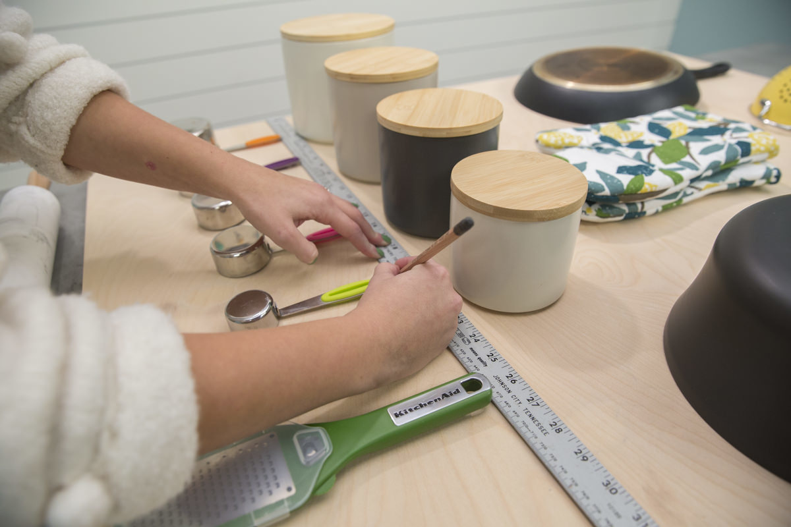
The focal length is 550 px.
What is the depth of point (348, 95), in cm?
58.3
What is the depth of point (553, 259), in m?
0.417
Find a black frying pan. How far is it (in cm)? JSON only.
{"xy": [608, 83], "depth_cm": 70.8}
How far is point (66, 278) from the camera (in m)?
0.529
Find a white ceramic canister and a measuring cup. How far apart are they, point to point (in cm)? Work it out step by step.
White ceramic canister: at (515, 228), depth: about 39.6 cm
Measuring cup: at (271, 314), depth: about 43.4 cm
Offset in the image plane: about 19.5 cm
Depth offset = 43.4 - 39.6 = 3.8 cm
Straight-line distance = sqrt(offset in the image plane^2 + depth offset^2) = sqrt(19.5^2 + 3.8^2) = 19.9 cm
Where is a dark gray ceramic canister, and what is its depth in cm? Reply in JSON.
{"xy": [430, 151], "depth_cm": 47.7}
